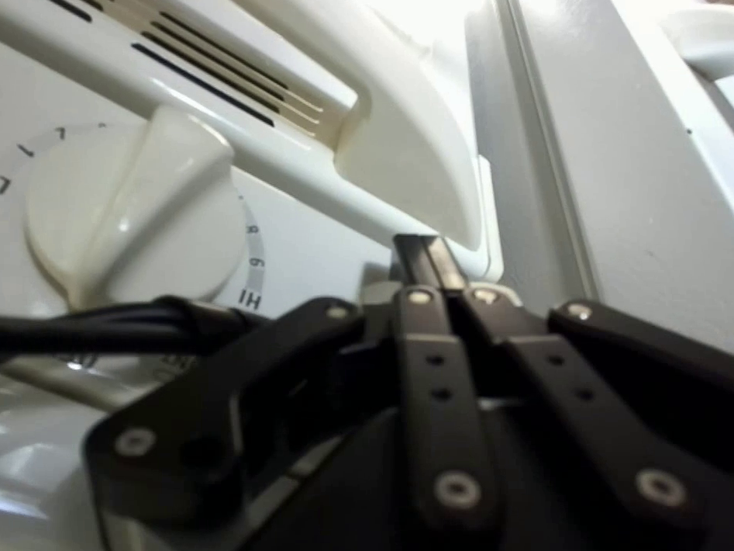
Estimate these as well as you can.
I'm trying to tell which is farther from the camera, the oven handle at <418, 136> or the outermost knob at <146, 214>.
the oven handle
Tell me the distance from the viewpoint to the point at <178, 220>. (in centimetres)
13.9 centimetres
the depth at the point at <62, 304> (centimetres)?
12.4 centimetres
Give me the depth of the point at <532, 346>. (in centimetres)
10.5 centimetres
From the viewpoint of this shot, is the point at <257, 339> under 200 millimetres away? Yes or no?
yes
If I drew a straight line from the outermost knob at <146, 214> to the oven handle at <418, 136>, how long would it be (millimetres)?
111 millimetres
